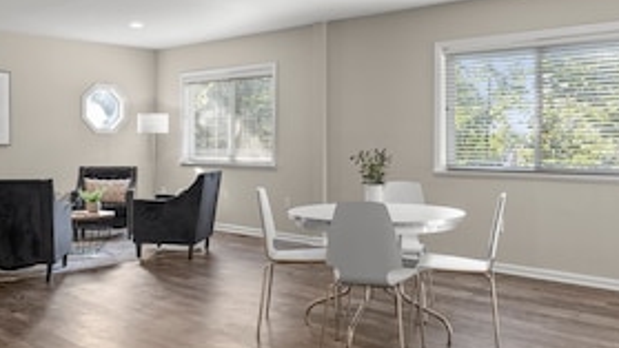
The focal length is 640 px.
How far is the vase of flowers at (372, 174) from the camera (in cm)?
437.9
